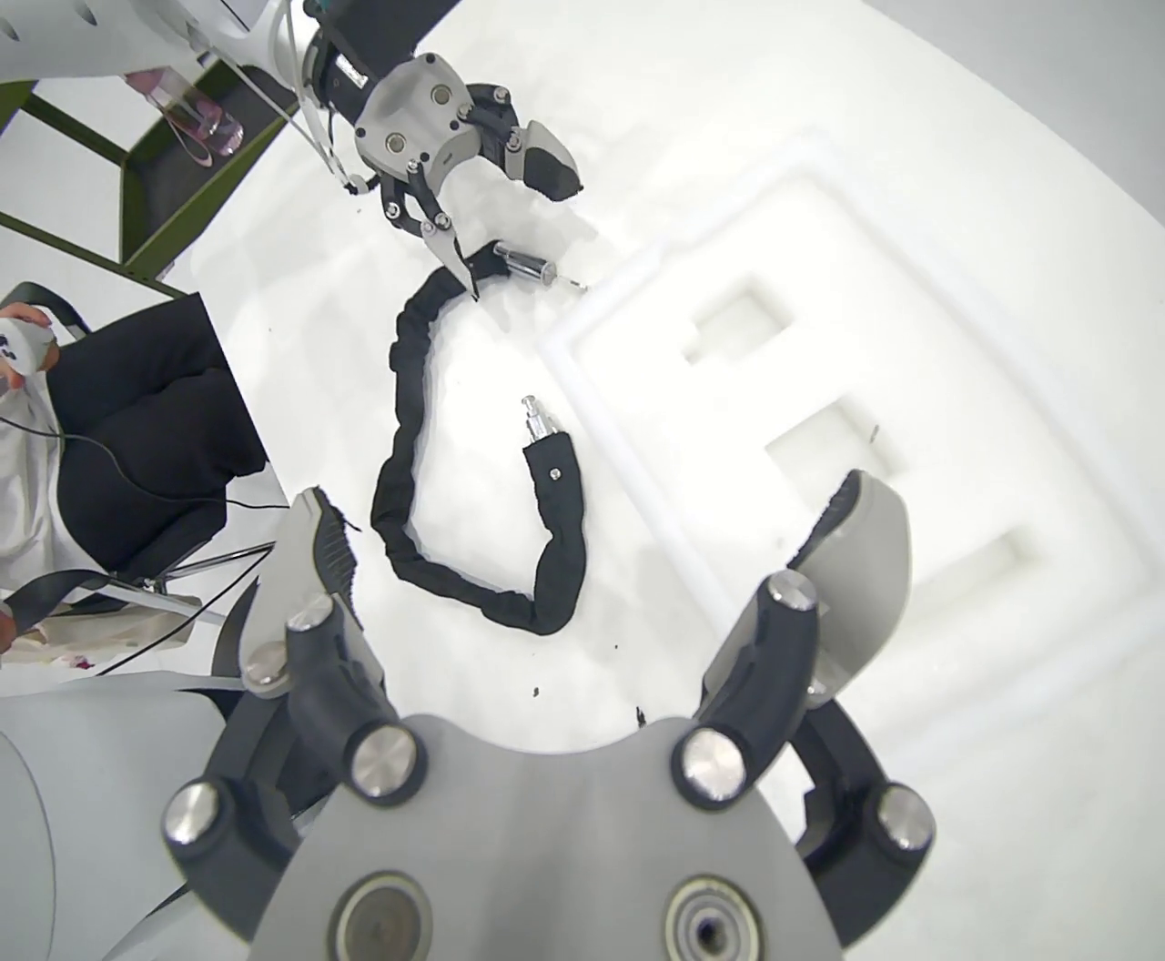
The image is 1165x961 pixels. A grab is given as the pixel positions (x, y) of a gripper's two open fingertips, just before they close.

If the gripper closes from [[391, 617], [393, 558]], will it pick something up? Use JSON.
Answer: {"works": false, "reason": "finger_hits_object"}

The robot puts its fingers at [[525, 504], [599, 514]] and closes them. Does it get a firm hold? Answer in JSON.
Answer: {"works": true}

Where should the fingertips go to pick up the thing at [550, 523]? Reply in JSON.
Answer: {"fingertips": [[428, 595], [438, 551]]}

